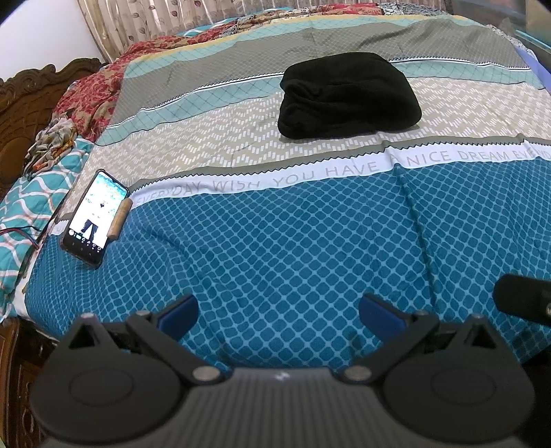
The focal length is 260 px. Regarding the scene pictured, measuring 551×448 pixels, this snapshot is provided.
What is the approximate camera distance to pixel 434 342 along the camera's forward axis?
0.08 meters

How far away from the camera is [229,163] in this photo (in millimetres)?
353

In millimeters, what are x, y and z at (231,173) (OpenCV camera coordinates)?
(-69, -87, 339)

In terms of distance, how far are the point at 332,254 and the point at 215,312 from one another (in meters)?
0.12

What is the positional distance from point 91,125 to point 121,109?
127 millimetres

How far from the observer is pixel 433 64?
0.43 meters

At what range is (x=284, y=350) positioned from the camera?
18.2 centimetres

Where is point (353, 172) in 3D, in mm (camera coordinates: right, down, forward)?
(83, -76, 287)

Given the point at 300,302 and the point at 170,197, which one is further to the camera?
the point at 170,197

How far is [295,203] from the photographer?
275 mm

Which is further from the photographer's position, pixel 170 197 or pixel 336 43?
pixel 336 43

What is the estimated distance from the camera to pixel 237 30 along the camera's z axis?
0.78 meters

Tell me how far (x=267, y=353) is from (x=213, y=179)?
0.24 meters

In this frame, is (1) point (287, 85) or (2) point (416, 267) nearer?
(2) point (416, 267)

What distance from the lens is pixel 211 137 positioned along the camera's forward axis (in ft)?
1.40

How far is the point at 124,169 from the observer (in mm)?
455

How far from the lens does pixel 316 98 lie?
12.62 inches

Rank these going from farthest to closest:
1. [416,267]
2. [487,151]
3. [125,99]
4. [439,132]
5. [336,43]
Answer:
[125,99]
[336,43]
[439,132]
[487,151]
[416,267]

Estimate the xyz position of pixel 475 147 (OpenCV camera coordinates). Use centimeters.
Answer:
(26.2, -12.2, 25.9)

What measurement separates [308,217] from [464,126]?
295 mm

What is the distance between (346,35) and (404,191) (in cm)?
56.5

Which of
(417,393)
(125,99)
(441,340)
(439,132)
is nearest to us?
(417,393)

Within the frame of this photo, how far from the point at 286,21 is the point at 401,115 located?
1.981ft
